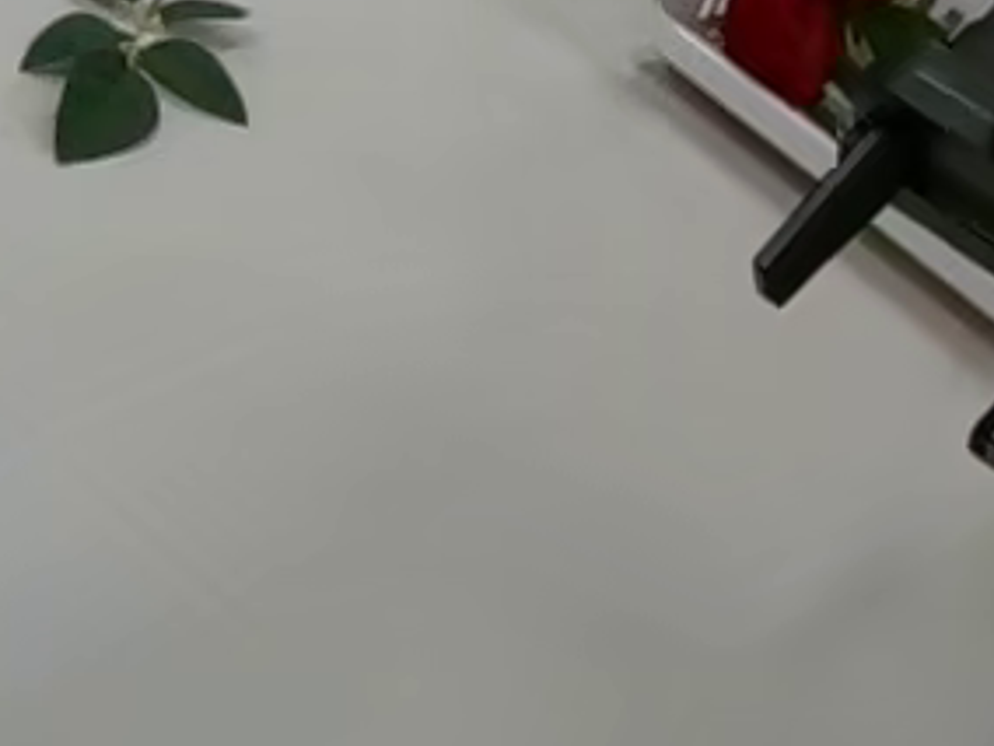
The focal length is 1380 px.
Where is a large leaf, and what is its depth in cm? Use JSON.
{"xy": [194, 71], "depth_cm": 62.5}
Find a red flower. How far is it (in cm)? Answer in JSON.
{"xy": [771, 26], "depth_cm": 85.6}
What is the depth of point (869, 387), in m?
0.702
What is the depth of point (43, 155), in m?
0.542
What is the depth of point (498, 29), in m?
0.823
